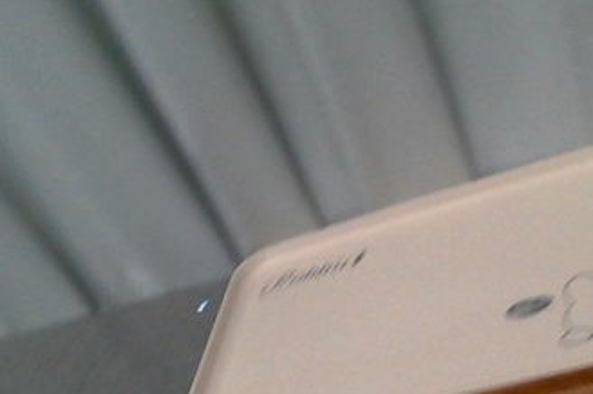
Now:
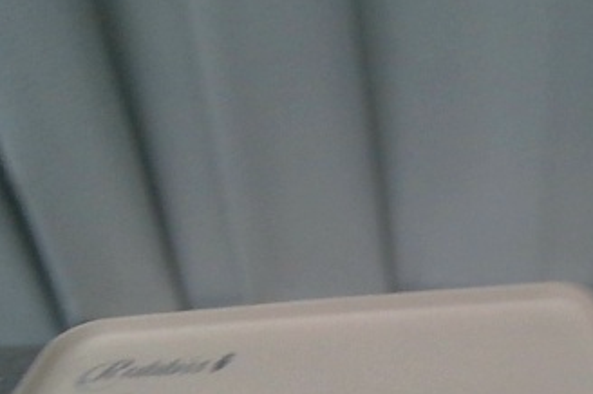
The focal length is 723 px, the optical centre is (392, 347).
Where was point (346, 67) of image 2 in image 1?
[403, 14]
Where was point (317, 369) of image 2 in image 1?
[428, 247]
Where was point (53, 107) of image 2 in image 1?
[207, 97]
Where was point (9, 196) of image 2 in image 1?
[187, 169]
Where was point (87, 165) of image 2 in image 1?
[237, 133]
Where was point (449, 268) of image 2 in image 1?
[515, 149]
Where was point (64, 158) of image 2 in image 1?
[220, 131]
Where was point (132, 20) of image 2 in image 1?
[247, 20]
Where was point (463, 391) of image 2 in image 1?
[539, 237]
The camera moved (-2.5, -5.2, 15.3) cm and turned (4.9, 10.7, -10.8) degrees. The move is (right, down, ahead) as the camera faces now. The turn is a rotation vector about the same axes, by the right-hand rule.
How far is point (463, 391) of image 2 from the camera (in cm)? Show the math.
In image 1: (539, 237)
Lens distortion: small
With the camera's turn undone = (539, 237) rotated by (-4.9, -10.7, 10.8) degrees = (414, 317)
Parallax in y = 317 − 391 = -74 px
Pixels from centre = 317 − 347 = -30 px
Depth = (focal length × move down − pixels from centre × move ahead) / parallax = (723 × (-5.2) − (-30) × 15.3) / (-74) = (-3759.6 − (-459)) / (-74) = -3300.6 / (-74) = 44.6 cm
